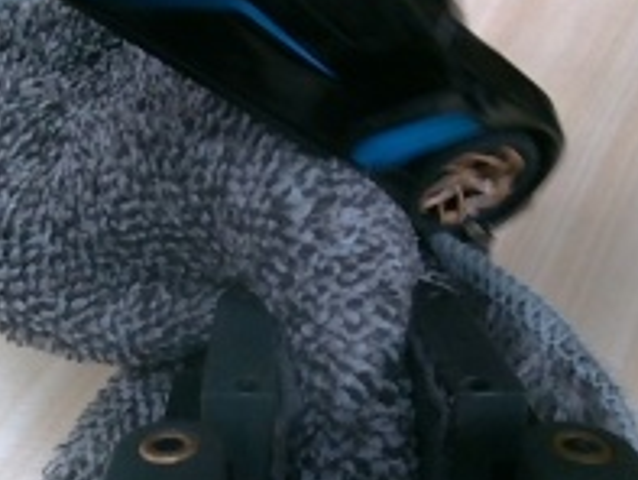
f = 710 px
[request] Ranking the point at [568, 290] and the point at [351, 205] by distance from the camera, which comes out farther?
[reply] The point at [568, 290], it's more distant.
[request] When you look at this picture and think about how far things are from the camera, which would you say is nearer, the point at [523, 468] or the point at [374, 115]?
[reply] the point at [523, 468]
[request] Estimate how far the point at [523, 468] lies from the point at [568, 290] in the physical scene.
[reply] About 14.8 centimeters apart.
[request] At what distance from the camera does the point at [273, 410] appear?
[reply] Maybe 7.2 centimeters.
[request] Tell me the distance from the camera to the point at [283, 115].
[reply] Roughly 9.1 centimeters from the viewpoint.
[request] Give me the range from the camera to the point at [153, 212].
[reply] About 9.1 centimeters from the camera.
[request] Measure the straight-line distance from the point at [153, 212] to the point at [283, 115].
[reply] Looks like 2.1 centimeters.
